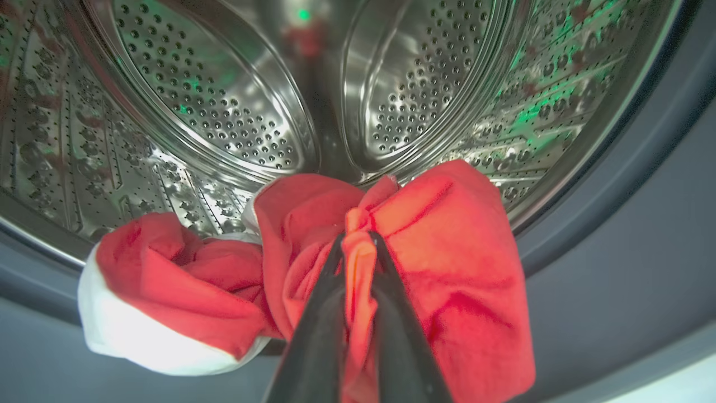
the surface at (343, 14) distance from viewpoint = 30.3 centimeters.
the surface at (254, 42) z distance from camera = 32.2 centimeters.
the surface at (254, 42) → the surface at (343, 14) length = 11.1 centimeters.
